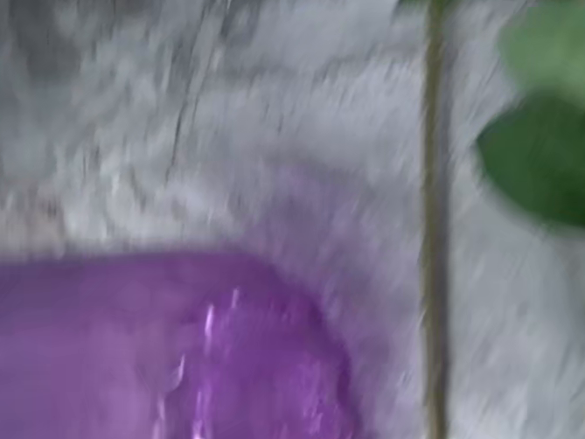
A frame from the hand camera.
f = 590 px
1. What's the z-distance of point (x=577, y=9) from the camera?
12.9 centimetres
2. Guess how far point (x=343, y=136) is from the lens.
19.5 centimetres
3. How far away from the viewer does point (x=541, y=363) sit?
14.4 centimetres
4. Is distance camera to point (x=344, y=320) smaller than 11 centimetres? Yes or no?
no
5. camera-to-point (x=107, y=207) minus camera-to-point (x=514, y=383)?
12.0 centimetres
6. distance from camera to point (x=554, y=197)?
12.4 centimetres
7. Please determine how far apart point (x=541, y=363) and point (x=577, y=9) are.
8.4 centimetres
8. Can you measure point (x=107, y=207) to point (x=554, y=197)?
19.6 centimetres
